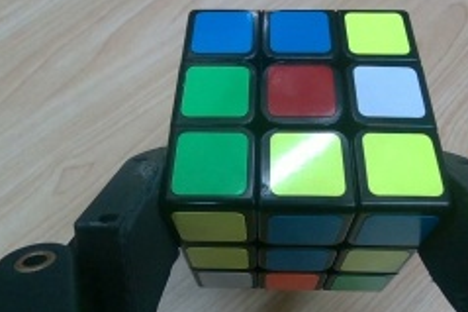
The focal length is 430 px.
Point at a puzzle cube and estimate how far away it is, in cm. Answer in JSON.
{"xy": [304, 138], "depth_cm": 8.9}
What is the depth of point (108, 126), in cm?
20.7
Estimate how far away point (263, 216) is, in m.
0.084
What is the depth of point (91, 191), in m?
0.189
